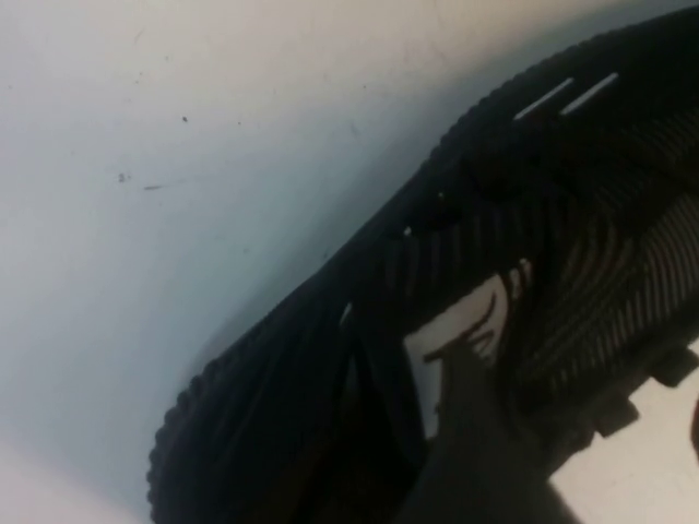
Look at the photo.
The 3D distance between the spot at <418, 59> and the spot at <247, 290> comes to 108 millimeters.
The spot at <296, 111> appears at a camera distance of 249 millimeters.
Looking through the camera, the spot at <235, 214> is about 249 millimeters away.
The spot at <418, 59> sits 248 millimeters from the camera.
The distance from the spot at <296, 111> to the spot at <120, 440> is 140 millimeters.
